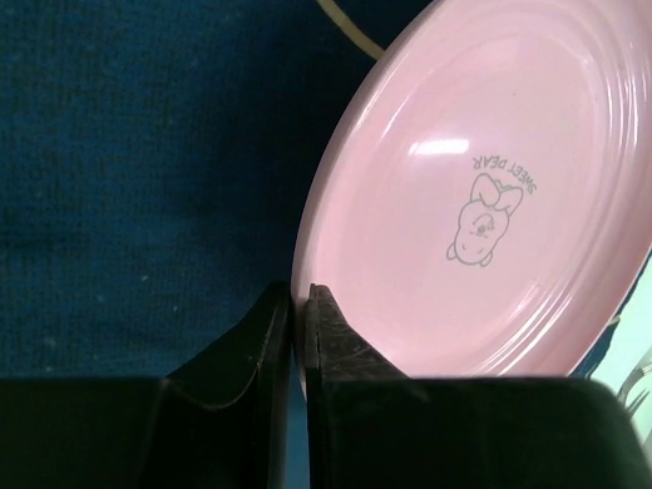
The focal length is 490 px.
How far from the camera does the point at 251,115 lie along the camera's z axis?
0.157m

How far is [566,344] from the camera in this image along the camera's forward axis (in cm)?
23.7

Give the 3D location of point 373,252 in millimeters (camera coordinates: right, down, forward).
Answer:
(16, 3, 164)

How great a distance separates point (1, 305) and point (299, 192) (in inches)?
3.94

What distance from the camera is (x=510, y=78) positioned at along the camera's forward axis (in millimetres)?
164

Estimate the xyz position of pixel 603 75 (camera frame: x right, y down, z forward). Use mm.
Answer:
(106, -64, 186)

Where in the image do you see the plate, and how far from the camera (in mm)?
(518, 171), 188 mm

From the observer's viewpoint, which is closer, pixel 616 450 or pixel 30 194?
pixel 616 450

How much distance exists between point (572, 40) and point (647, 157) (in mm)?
78

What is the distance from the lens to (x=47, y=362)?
154mm

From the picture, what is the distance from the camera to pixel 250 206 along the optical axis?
171 millimetres

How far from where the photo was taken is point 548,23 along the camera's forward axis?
0.517 ft

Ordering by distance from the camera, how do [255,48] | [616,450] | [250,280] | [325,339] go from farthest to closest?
[250,280]
[255,48]
[325,339]
[616,450]

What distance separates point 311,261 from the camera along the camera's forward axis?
0.123 m

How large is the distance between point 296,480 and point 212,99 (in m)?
0.193

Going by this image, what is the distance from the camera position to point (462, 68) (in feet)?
0.491

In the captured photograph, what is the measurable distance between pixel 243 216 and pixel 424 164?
2.51 inches

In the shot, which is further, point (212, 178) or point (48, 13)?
point (212, 178)
